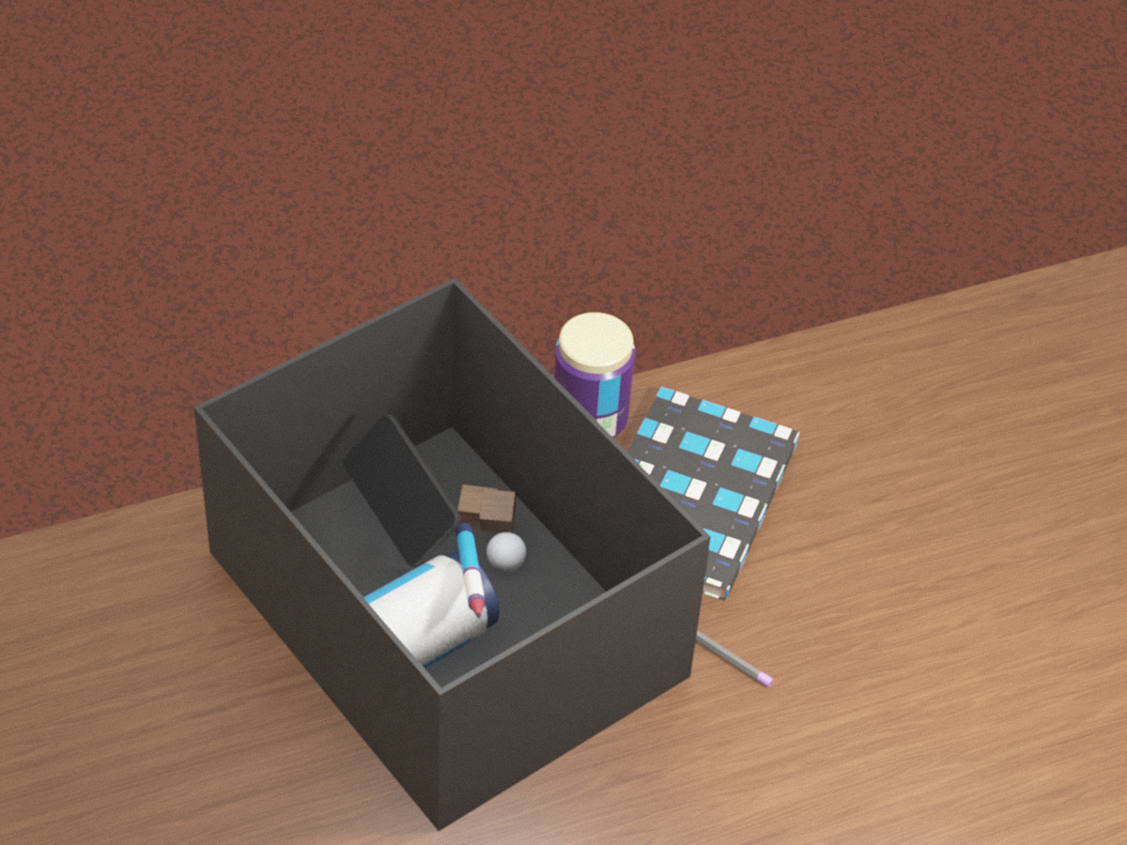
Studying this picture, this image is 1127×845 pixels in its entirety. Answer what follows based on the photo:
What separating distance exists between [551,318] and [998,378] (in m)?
1.022

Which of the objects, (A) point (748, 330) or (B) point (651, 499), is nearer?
(B) point (651, 499)

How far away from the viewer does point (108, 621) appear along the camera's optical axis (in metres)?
2.325

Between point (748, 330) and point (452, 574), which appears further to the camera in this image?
point (748, 330)

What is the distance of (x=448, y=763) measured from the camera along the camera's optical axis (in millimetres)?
2110

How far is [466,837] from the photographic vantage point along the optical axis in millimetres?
2182

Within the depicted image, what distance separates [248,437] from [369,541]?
7.25 inches

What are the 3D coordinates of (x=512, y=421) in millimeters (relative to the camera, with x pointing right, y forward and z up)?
(-51, 2375, 1)

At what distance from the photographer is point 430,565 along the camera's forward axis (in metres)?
2.281

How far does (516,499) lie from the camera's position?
2.445 metres

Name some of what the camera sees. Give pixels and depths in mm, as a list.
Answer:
- jar (597, 367): 2414 mm
- marker (470, 569): 2246 mm

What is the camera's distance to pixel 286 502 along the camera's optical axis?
240.7 cm

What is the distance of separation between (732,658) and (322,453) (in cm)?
46.0

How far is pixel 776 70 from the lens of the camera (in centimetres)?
387.3

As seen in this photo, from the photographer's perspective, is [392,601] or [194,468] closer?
[392,601]

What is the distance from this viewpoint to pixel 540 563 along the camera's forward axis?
94.17 inches

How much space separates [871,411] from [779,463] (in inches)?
5.67

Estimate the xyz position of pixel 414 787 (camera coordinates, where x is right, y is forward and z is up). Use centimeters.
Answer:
(-13.7, 218.4, -33.6)
